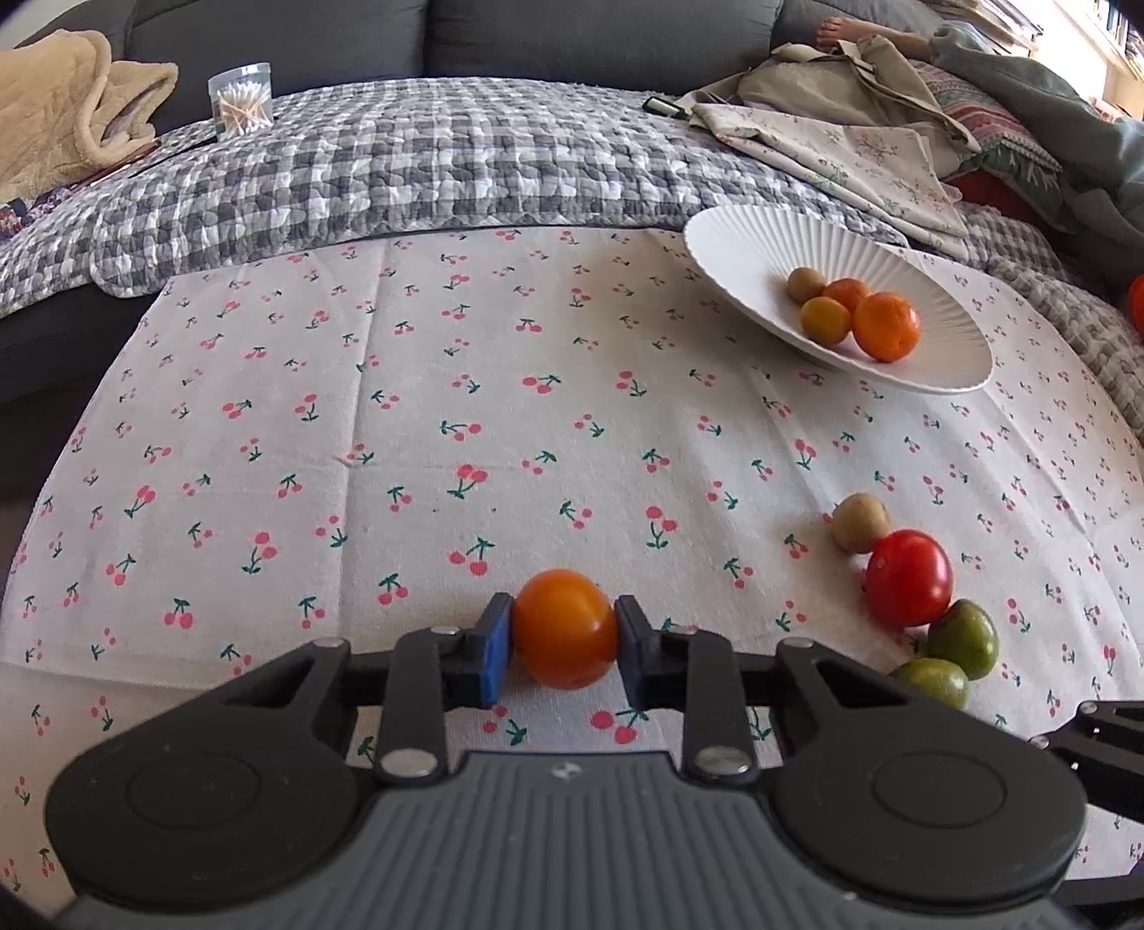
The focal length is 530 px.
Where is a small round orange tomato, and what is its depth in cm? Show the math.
Location: (565, 630)
Endpoints: (565, 569), (565, 689)
Size in pixels = 689 - 569 = 120 px
Actual size ≈ 3.2 cm
Distance from the camera = focal length × actual size / size in pixels = 530 × 3.2 / 120 = 14.1 cm
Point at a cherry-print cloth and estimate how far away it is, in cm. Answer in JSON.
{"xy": [430, 430], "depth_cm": 22.5}
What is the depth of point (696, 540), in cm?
19.7
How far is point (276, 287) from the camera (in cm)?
30.0
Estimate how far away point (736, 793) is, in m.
0.055
